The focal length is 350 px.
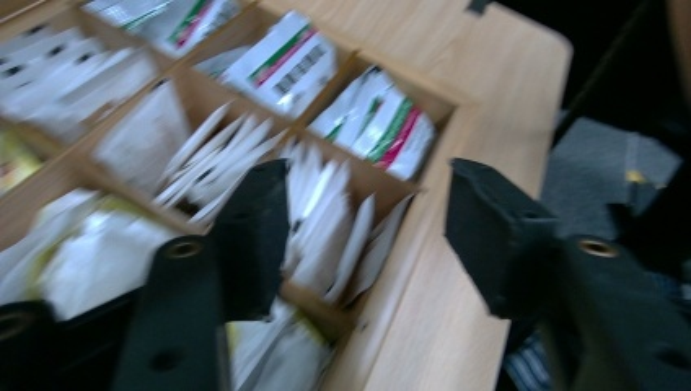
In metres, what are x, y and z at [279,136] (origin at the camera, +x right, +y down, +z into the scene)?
(-0.031, -0.028, 0.170)

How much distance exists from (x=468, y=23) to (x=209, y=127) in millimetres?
331

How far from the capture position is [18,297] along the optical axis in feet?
0.410

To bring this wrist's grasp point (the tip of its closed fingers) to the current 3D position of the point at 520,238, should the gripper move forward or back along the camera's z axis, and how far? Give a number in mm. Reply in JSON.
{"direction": "back", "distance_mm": 43}

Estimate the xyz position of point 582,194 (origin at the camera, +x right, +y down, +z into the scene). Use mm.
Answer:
(846, 0, 1241)

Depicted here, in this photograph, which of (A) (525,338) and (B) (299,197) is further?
(A) (525,338)

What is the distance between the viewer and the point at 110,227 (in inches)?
5.33

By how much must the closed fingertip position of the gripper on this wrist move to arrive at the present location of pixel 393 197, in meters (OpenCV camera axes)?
(0.014, -0.005, 0.063)

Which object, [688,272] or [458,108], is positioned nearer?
[458,108]

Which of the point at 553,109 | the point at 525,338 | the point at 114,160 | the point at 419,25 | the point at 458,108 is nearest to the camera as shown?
the point at 114,160

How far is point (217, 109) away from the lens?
18.1 cm

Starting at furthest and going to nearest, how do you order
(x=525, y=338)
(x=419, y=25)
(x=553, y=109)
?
(x=419, y=25), (x=553, y=109), (x=525, y=338)

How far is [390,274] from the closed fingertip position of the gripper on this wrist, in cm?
4.2

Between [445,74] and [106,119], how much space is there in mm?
283

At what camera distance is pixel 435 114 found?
21.5 cm

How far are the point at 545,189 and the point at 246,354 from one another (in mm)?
1310

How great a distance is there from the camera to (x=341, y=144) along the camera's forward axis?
0.187 metres

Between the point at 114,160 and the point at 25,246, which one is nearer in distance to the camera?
the point at 25,246

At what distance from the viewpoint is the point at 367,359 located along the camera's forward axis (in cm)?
12.8

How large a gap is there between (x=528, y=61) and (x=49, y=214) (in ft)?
1.383

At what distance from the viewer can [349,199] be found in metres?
0.180

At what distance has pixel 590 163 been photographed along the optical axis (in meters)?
1.333

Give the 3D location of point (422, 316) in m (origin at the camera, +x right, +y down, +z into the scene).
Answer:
(0.048, 0.075, 0.215)

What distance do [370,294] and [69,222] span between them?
0.120 meters

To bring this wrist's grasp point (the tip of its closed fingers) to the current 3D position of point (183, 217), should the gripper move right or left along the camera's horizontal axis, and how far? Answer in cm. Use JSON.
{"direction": "left", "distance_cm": 7.5}

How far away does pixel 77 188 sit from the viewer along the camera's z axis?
0.151m

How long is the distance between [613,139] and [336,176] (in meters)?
1.695
